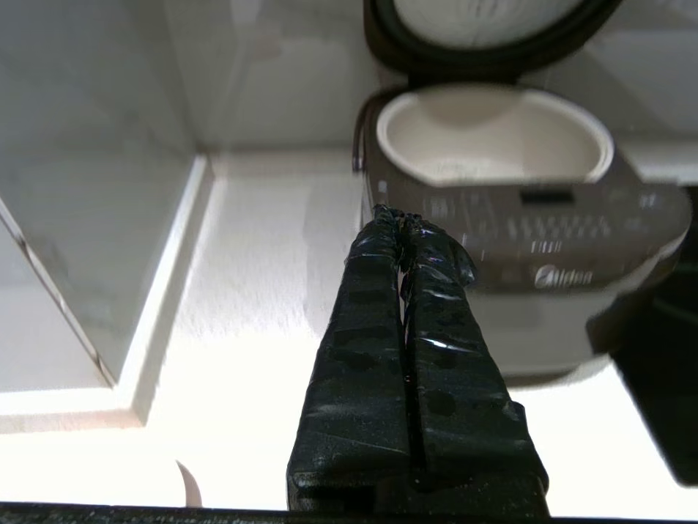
Not the pixel distance, the real one: how far is point column 107, row 264 from point column 185, row 326?
Around 13 centimetres
Not the pixel distance, the real one: how far is point column 660, row 88 from point column 382, row 348?
Around 78 centimetres
Between point column 382, row 348 and point column 185, row 326, which is nearer the lens?
Point column 382, row 348
